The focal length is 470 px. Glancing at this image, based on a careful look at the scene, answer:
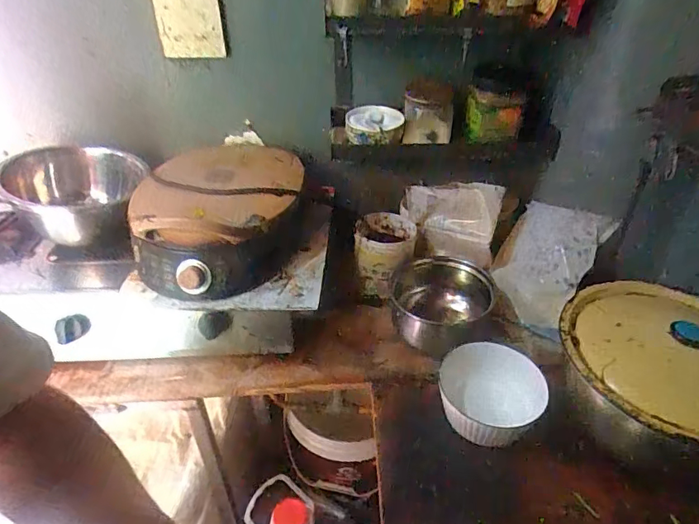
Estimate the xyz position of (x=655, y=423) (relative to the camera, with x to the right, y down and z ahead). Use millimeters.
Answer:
(330, 175, 495)

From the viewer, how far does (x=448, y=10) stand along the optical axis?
65.3 centimetres

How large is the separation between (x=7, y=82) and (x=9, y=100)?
34mm

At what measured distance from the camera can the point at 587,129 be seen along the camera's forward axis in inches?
30.51

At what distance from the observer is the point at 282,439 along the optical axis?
3.443ft

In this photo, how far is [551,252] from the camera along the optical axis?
0.83m

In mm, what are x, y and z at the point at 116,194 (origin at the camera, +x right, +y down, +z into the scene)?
(-435, -126, 889)

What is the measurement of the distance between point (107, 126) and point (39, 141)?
0.15m

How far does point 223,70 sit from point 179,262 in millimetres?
389

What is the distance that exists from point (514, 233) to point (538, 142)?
7.26 inches

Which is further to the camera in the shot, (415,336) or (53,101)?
(53,101)

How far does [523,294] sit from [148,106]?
77.7 cm

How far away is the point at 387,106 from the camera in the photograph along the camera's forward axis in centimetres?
85.9

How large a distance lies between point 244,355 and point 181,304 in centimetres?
14.0

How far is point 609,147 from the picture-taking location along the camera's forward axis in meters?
0.76

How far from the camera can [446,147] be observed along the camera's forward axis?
0.82 metres

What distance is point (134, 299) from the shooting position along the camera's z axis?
2.397 ft

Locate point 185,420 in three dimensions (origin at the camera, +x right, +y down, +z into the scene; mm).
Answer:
(-340, 330, 982)

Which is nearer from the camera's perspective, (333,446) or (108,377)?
(108,377)

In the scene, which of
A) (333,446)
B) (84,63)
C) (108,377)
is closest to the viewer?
(108,377)

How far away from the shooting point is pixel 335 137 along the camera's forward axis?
2.803ft

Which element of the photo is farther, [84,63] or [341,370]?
[84,63]

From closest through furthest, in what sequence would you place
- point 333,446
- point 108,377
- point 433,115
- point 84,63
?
point 108,377 < point 433,115 < point 84,63 < point 333,446
